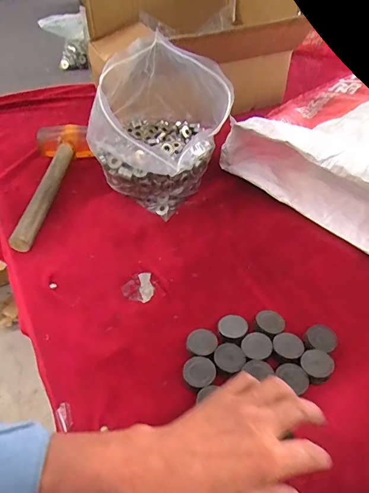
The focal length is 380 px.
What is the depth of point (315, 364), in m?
0.40
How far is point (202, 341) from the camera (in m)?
0.42
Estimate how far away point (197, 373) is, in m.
0.39
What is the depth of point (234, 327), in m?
0.43
